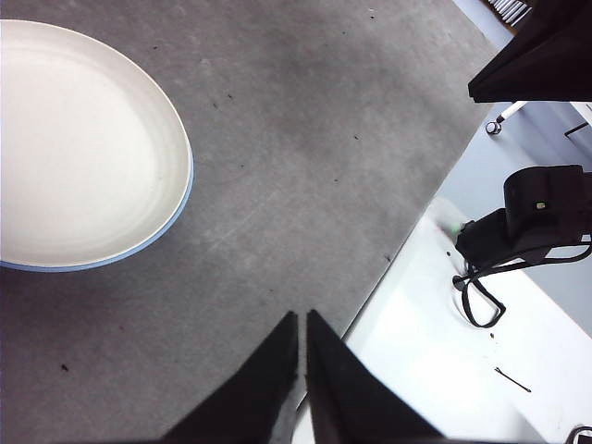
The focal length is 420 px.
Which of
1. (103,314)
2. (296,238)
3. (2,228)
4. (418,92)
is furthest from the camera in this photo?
(418,92)

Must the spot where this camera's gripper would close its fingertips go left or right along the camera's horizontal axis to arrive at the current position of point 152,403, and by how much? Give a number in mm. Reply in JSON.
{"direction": "left", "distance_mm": 107}

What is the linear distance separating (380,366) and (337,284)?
87 millimetres

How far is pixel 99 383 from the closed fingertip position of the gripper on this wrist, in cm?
22.9

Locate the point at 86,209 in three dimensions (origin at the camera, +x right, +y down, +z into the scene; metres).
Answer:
(-0.156, -0.009, 0.305)

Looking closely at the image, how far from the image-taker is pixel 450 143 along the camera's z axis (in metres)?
0.622

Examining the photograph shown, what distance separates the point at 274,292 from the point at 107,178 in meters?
0.167

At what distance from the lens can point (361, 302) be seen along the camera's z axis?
0.422 meters

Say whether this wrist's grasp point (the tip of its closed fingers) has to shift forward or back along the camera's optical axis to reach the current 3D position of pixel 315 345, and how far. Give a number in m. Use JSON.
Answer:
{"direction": "back", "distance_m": 0.025}

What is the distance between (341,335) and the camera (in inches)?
15.60

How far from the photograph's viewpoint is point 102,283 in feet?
1.023

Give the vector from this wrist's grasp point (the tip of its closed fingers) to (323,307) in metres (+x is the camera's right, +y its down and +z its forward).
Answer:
(0.018, 0.051, 0.274)

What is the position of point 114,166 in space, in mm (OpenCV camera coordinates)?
(-144, -43, 323)

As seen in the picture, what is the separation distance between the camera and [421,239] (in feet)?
1.649

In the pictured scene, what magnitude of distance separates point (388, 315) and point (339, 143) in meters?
0.209

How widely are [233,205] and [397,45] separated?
0.431 meters

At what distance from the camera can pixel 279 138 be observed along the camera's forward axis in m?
0.460

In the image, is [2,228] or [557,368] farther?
[557,368]

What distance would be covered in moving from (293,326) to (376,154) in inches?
17.36

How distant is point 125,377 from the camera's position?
29.5 cm

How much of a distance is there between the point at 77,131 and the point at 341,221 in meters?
0.261

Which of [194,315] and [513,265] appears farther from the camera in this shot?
[513,265]

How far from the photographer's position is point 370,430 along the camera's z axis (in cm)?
6.7

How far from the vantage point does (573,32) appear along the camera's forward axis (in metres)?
0.201

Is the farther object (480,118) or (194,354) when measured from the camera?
(480,118)

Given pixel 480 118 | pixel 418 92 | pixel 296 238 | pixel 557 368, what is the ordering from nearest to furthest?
pixel 296 238 → pixel 557 368 → pixel 418 92 → pixel 480 118

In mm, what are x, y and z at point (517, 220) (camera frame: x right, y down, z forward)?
(218, -2, 429)
